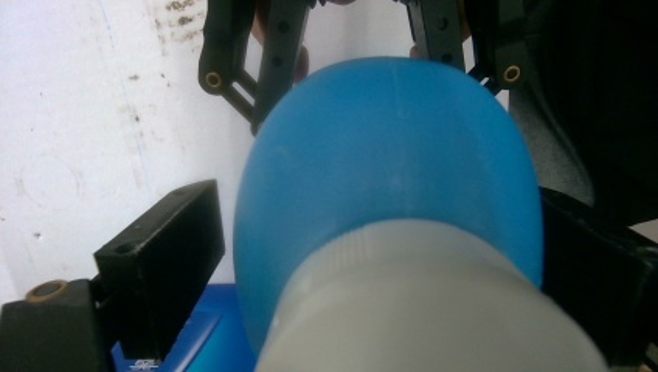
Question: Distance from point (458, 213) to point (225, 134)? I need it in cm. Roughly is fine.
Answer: 24

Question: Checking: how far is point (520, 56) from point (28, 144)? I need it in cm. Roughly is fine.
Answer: 36

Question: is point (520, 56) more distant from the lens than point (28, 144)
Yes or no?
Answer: No

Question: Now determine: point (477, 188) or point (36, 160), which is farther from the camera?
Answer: point (36, 160)

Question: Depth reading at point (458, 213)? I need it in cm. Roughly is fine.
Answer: 7

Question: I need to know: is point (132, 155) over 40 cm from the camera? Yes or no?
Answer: No

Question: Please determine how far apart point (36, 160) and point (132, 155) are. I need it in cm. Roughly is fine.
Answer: 8

